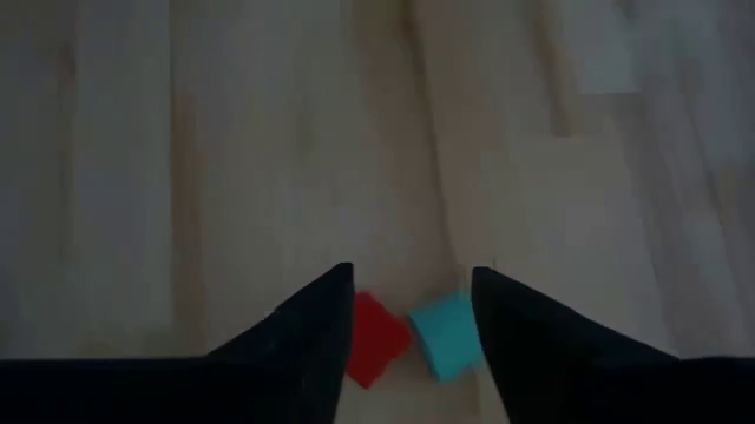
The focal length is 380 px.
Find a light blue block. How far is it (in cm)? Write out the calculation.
Pixel: (444, 324)
Opposite edges: (437, 301), (464, 370)
Size in pixels = sqrt((464 - 437)**2 + (370 - 301)**2) = 74 px
Physical size ~ 3.4 cm
Distance from the camera = focal length * physical size / size in pixels = 380 * 3.4 / 74 = 17.5 cm
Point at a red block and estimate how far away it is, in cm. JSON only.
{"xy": [381, 336], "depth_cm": 16.0}
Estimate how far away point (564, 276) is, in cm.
20.7
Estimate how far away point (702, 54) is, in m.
0.252
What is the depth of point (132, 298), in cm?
18.2
